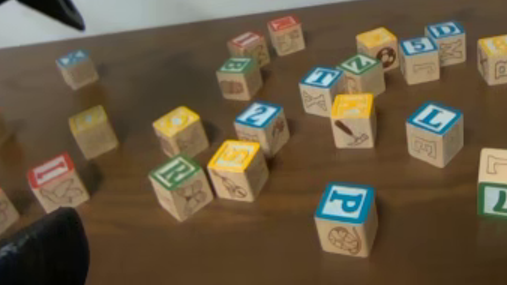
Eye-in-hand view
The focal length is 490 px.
Does the yellow-topped cube at pixel column 236, row 165 measure over 2cm across? Reply YES or NO. Answer: YES.
What camera-frame translation would place the yellow-topped cube at pixel column 236, row 165 exactly where the green-faced cube at pixel column 179, row 180 is (left/right, up/down, forward/back)? Roughly is fine. Answer: Left 4cm, down 1cm, back 0cm.
